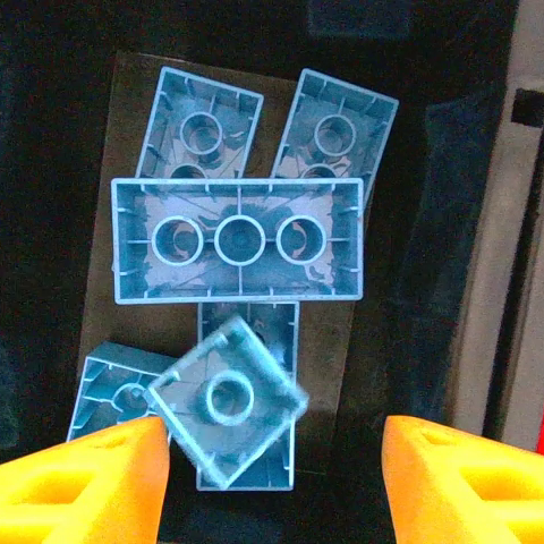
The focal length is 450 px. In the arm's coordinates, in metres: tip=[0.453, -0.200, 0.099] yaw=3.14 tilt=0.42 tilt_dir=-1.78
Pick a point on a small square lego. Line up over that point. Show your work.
Small square lego: pixel (229, 397)
Where the gripper would land: (261, 387)
Offset right in the image: about -0.010 m
Offset up in the image: about -0.003 m
Image right, in the arm's axes = (cos(yaw), sin(yaw)) = (cos(3.14), sin(3.14)) = (-1.000, 0.002)
Image up, in the arm's axes = (-sin(yaw), cos(yaw)) = (-0.002, -1.000)
Move = offset right * image right + offset up * image up = -0.010 * (-1.000, 0.002) + (-0.003) * (-0.002, -1.000) = (0.010, 0.003) m
Target = tip + move = (0.453, -0.200) + (0.010, 0.003) = (0.463, -0.197) m
Distance to move = sqrt(0.010^2 + 0.003^2) = 0.010 m
Lined up before the move (within 0.02 m)? 0.010 < 0.02, so yes
